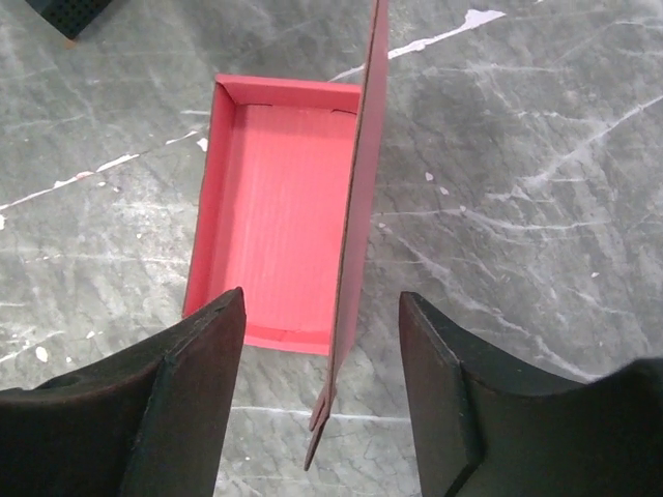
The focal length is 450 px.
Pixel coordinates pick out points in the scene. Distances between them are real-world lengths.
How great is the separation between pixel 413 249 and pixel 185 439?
16.3cm

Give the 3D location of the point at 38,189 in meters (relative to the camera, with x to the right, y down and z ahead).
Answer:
(-0.163, -0.033, 0.251)

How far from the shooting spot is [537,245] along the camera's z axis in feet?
0.751

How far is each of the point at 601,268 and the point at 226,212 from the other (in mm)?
197

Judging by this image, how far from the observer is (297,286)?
9.26 inches

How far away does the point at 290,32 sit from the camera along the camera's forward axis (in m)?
0.247

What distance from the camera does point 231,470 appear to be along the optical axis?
0.759 feet

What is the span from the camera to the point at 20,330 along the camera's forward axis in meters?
0.245

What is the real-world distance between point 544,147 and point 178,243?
0.200 metres

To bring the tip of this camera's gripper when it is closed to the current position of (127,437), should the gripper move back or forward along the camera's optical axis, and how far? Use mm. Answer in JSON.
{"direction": "back", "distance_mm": 81}

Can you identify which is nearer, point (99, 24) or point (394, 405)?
point (394, 405)

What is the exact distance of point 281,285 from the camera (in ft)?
0.773

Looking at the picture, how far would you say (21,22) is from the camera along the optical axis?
25.9 cm

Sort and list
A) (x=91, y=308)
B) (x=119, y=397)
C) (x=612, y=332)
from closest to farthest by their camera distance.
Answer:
(x=119, y=397) < (x=612, y=332) < (x=91, y=308)

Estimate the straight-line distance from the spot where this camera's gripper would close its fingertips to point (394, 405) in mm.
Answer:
106

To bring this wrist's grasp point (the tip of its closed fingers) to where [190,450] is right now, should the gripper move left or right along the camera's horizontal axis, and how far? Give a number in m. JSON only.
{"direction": "left", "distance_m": 0.027}

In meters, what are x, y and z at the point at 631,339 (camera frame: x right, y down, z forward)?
(0.151, 0.046, 0.222)

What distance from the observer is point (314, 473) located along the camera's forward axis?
22.8 centimetres

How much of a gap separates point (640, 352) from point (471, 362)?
0.630 feet

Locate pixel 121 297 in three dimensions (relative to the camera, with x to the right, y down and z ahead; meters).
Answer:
(-0.112, 0.026, 0.242)

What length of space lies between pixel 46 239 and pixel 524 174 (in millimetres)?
261

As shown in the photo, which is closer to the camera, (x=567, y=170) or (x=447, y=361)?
(x=447, y=361)

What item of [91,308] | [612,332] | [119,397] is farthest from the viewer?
[91,308]

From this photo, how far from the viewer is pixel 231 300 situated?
0.136 meters

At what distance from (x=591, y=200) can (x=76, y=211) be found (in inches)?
10.84

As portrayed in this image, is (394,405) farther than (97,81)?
No

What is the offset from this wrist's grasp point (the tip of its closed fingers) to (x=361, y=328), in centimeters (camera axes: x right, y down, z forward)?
(1.8, 2.3, 8.3)
